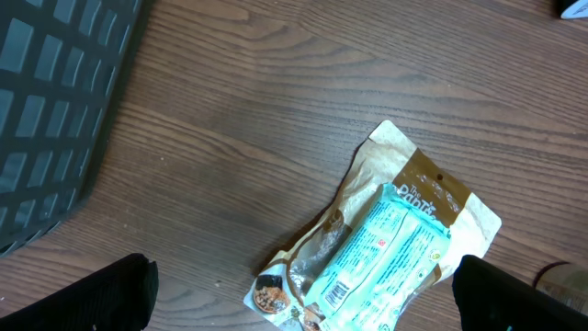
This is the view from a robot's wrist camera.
The gripper is lined up with the small barcode once it moves 37 millimeters to the right and 139 millimeters down.
Horizontally, the teal packet is offset from the gripper to the right.
The along-axis distance from the fingertips to the teal packet works out to 123 millimeters.
Projected onto the approach axis, the distance from the fingertips to the small barcode comes to 111 millimeters.
